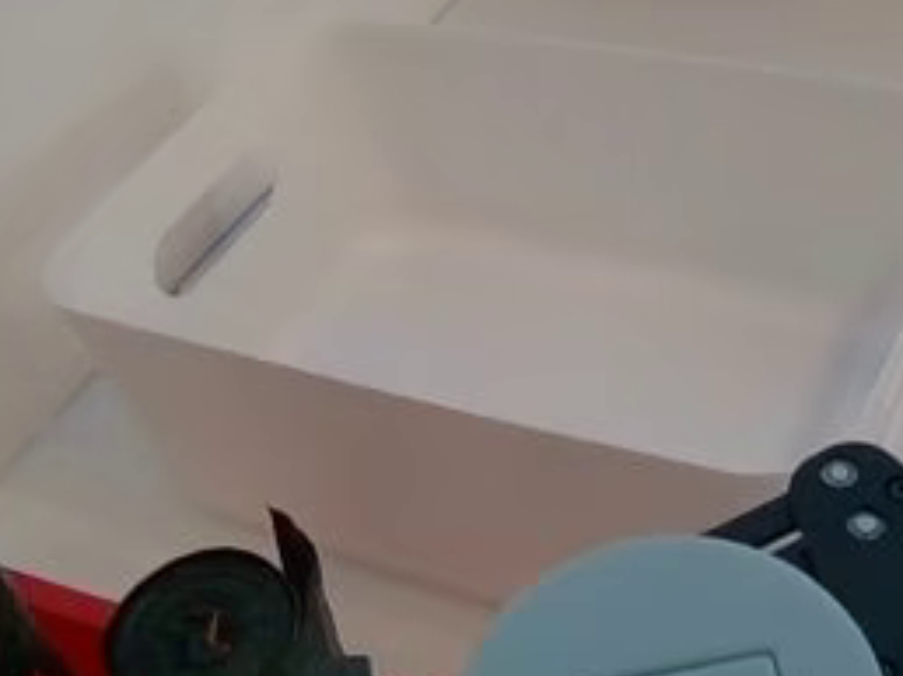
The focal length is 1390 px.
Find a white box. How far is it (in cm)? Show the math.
Position in the image: (519, 302)
Edge pixels: (455, 586), (530, 41)
Span in the image = √((530 - 455)² + (586 - 41)²) = 550 px
Physical span ≈ 22.2 cm
Depth = focal length · physical span / span in the image = 1390 · 22.2 / 550 = 56.1 cm
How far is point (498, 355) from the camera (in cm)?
59.9
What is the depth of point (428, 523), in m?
0.47
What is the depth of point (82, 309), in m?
0.47
